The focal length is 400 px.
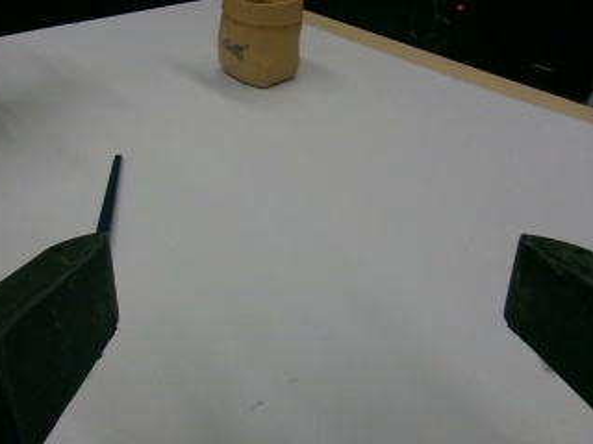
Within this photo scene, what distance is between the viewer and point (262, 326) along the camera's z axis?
7.75 inches

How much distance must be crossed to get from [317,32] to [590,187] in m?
0.364

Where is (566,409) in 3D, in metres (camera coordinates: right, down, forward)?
(0.115, 0.080, 0.177)

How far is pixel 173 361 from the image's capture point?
0.590 feet

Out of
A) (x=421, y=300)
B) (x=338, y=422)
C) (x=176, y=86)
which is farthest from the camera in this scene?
(x=176, y=86)

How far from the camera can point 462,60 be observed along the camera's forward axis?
188.5 cm

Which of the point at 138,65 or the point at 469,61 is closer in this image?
the point at 138,65

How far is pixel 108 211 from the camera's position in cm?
24.6

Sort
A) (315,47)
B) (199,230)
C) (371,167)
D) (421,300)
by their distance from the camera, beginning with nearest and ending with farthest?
1. (421,300)
2. (199,230)
3. (371,167)
4. (315,47)

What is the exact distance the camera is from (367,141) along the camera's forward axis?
0.329 meters

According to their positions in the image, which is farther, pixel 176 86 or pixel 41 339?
pixel 176 86

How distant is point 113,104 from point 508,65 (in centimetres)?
180.9

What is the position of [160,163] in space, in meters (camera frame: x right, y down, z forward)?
(-0.100, -0.043, 0.290)

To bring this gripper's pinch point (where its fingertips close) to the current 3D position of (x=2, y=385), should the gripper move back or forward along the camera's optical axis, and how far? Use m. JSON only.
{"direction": "back", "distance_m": 0.060}

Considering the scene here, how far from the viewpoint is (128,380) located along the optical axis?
172 millimetres

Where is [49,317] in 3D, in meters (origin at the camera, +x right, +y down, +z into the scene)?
(-0.040, 0.015, 0.062)

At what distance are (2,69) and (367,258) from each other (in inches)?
16.26

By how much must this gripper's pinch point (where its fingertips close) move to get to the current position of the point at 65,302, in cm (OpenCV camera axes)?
(-4.2, 0.7, -4.6)

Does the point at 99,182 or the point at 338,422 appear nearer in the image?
the point at 338,422

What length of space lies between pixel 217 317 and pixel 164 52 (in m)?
0.361

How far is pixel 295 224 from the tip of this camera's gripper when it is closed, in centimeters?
13.9

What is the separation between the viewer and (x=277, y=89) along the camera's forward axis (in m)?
0.391

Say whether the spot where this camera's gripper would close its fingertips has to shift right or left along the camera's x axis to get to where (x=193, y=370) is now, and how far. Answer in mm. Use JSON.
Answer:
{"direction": "left", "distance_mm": 49}

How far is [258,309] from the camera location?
0.204 m

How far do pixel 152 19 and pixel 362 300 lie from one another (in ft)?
1.638

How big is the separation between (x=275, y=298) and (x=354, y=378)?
0.183 feet

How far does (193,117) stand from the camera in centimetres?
34.2
